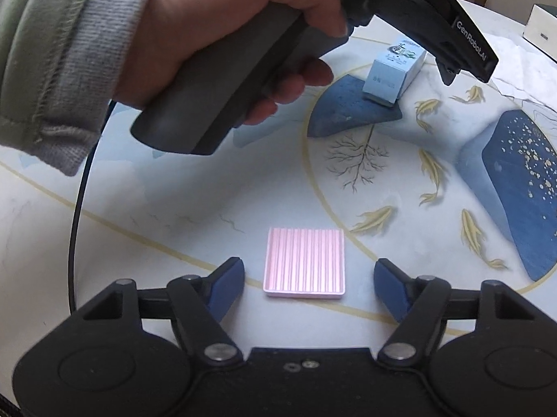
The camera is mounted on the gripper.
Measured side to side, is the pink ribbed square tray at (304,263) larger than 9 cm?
no
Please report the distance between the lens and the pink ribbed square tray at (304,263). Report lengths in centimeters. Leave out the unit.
16.0
